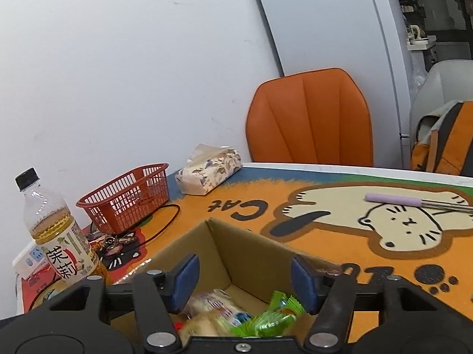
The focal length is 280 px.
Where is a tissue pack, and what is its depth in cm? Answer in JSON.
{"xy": [207, 169], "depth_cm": 60.6}
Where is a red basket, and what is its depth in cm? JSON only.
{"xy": [127, 197], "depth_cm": 53.6}
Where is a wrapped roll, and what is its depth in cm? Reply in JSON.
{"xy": [213, 305], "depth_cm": 24.0}
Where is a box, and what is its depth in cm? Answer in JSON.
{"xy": [247, 245], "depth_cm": 24.9}
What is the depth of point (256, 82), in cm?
107.5
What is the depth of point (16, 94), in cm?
49.3
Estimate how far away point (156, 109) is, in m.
0.799
